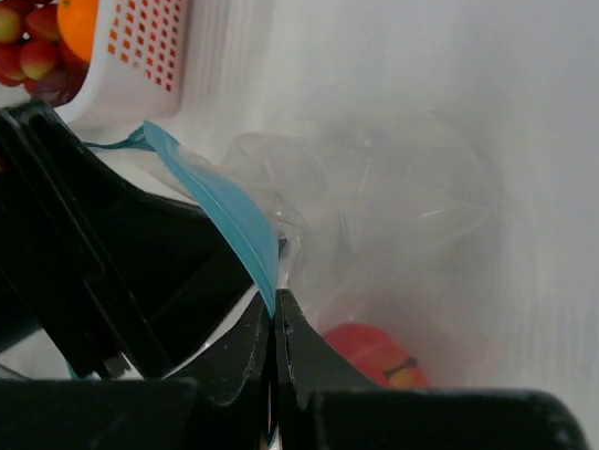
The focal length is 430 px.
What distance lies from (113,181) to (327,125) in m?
0.191

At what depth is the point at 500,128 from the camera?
243 millimetres

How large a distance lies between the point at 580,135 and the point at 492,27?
0.081 m

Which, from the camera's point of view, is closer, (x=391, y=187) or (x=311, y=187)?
(x=391, y=187)

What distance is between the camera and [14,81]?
458 millimetres

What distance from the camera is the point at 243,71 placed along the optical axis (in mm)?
354

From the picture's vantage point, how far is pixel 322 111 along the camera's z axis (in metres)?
0.308

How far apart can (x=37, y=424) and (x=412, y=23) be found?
0.301 meters

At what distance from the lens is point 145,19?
336 mm

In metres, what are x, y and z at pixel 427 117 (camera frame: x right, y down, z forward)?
(0.077, -0.065, 0.267)

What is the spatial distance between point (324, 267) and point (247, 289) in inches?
4.50

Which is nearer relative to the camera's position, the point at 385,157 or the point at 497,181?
the point at 497,181

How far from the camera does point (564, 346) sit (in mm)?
214

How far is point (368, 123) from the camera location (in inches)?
11.31

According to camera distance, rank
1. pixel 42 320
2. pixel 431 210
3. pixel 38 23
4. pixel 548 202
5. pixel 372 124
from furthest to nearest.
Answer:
pixel 38 23, pixel 372 124, pixel 431 210, pixel 548 202, pixel 42 320

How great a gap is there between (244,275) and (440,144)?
0.150 metres

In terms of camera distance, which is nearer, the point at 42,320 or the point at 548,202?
the point at 42,320

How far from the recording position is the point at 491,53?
0.251 m

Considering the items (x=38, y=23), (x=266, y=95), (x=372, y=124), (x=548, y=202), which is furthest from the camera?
(x=38, y=23)

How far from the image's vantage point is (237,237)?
0.403 feet

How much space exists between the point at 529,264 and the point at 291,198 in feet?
0.516

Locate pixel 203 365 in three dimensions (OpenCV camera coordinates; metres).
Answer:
(-0.019, 0.027, 0.082)

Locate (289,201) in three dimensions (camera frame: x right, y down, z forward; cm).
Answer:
(-0.8, -1.7, 31.3)
